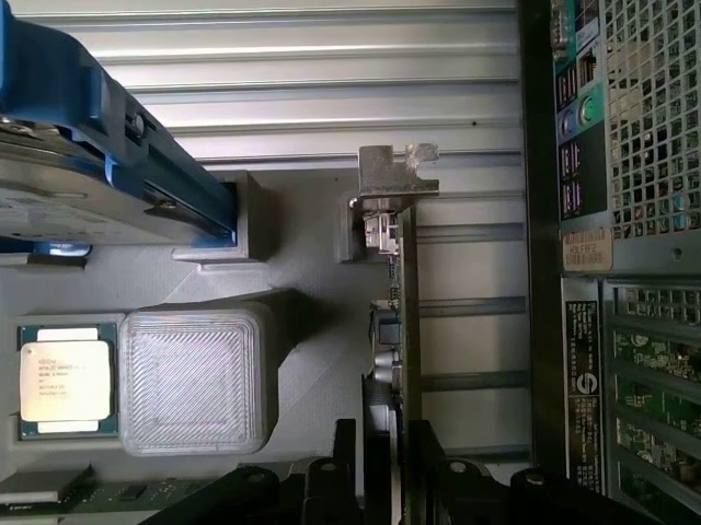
[INFO] the grey holder at [296, 362]–the pc case at [546, 272] distance (centimeters): 13.3
[INFO] viewer distance to the cpu chip at [66, 381] (centimeters): 20.2
[INFO] camera depth of the pc case at [546, 272] (centimeters): 21.2
[INFO] the cpu chip at [66, 381] to pixel [462, 401] dist (centimeters): 19.7
[INFO] pixel [468, 474] distance from pixel [697, 329] (centimeters): 11.7
[INFO] viewer distance to the grey holder at [296, 362] (centimeters): 22.2
[INFO] pixel [644, 244] → pixel [567, 325] length (centimeters): 6.9
